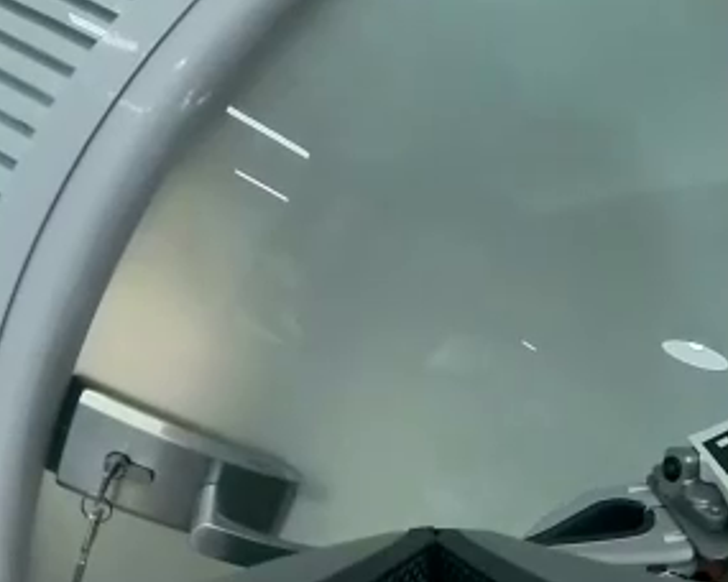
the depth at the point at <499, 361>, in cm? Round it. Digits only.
32

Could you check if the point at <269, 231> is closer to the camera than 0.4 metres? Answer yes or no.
Yes.

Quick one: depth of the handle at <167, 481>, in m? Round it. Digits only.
0.25

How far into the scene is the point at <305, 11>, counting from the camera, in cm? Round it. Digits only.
27

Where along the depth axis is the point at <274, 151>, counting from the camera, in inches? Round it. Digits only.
11

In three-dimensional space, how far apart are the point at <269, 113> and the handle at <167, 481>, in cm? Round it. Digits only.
27

